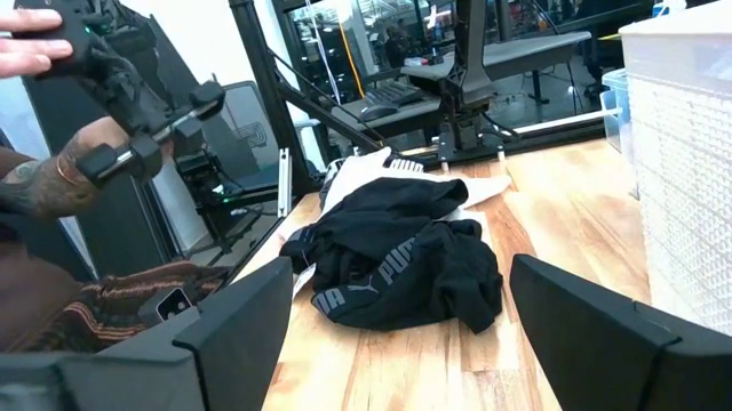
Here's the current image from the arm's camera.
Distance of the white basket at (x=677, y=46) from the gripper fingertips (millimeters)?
about 160 millimeters

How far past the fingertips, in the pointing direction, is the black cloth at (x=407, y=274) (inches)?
about 7.9 inches

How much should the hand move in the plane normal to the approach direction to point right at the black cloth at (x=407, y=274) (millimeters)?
17 millimeters right; 121 millimeters down

